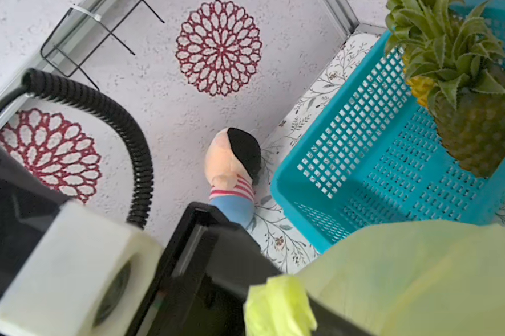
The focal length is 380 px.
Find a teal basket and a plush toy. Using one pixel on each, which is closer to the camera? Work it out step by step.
Teal basket: pixel (368, 169), depth ≈ 58.0 cm
Plush toy: pixel (231, 167), depth ≈ 64.7 cm
Compare the depths: 58.0 < 64.7
Answer: teal basket
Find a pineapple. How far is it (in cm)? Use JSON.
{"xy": [475, 100], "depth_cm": 38.2}
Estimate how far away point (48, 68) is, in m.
0.57
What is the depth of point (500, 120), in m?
0.39
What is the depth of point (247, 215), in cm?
64.8
